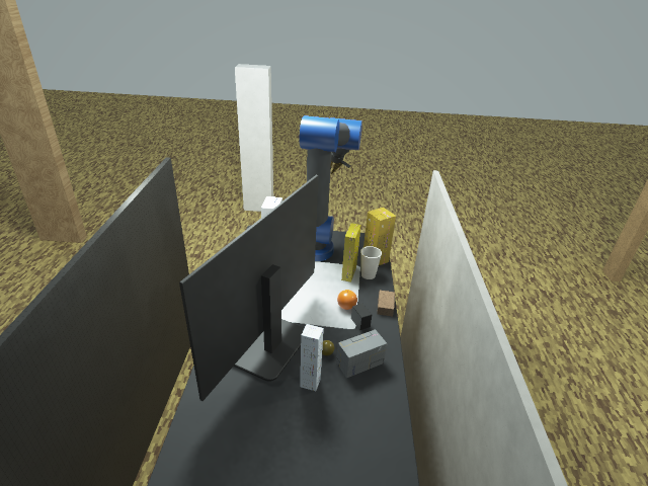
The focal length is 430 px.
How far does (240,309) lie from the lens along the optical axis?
3.438 ft

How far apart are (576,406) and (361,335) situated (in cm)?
130.9

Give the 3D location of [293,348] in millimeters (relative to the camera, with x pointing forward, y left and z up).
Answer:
(1252, 89, -305)

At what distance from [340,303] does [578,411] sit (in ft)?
4.223

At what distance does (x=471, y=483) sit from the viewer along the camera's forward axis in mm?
1034

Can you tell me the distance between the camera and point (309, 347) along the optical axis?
1.066 m

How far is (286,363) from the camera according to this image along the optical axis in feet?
3.956

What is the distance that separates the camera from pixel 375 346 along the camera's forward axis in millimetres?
1180

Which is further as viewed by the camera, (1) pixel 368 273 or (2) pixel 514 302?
(2) pixel 514 302

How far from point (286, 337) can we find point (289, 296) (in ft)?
0.402

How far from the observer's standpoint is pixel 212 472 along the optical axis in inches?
37.67

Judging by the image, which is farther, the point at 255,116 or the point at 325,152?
the point at 255,116

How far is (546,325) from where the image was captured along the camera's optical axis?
7.667ft

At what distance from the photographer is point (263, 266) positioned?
1.096 meters

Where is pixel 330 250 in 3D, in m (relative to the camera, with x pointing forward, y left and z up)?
(1.639, -0.025, -0.029)

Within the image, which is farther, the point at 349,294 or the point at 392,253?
the point at 392,253

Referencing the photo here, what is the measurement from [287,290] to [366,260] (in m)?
0.356

